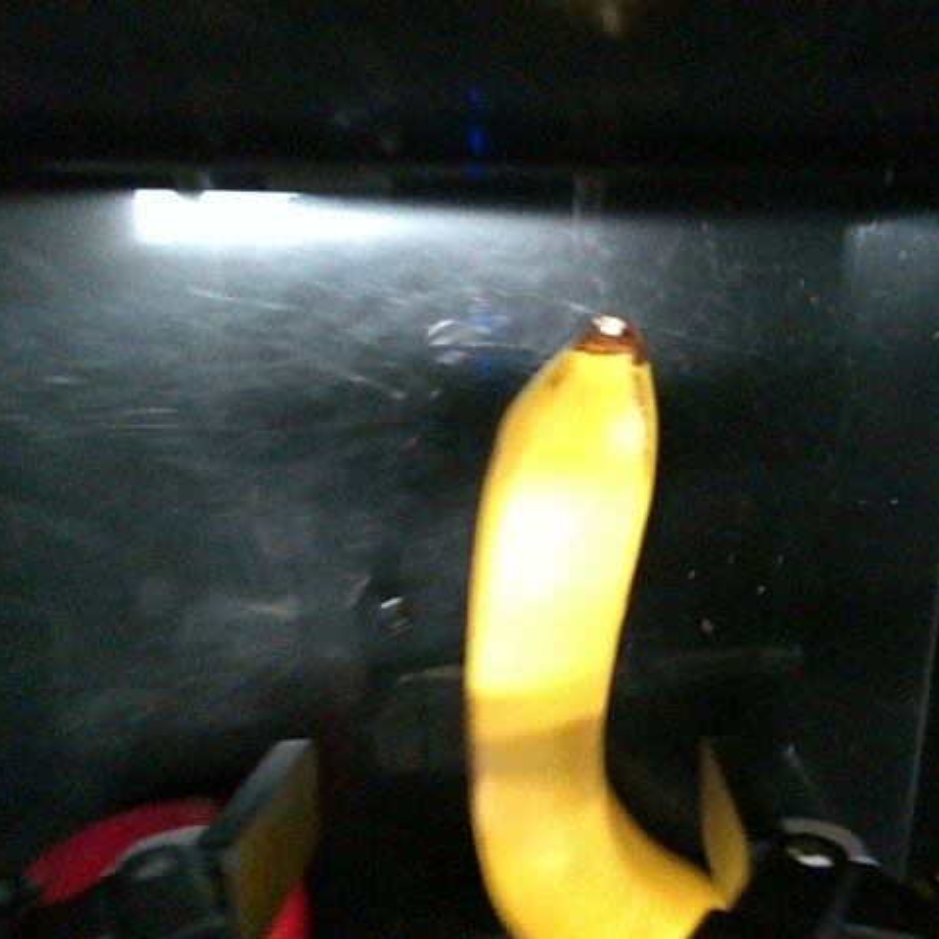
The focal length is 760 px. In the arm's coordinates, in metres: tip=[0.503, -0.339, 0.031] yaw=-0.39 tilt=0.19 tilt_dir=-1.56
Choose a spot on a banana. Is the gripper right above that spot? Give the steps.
Banana: at (556, 568)
Where the gripper would land: (511, 749)
Offset right in the image ≈ 0.012 m
Offset up in the image ≈ 0.043 m
Image right, in the arm's axes = (cos(yaw), sin(yaw)) = (cos(-0.39), sin(-0.39)) = (0.925, -0.380)
Image up, in the arm's axes = (-sin(yaw), cos(yaw)) = (0.380, 0.925)
Move = offset right * image right + offset up * image up = 0.012 * (0.925, -0.380) + 0.043 * (0.380, 0.925) = (0.027, 0.035) m
Target = tip + move = (0.503, -0.339) + (0.027, 0.035) = (0.530, -0.304) m
Distance to move = sqrt(0.027^2 + 0.035^2) = 0.044 m
Lined up (within 0.02 m)? 0.044 >= 0.02, so no
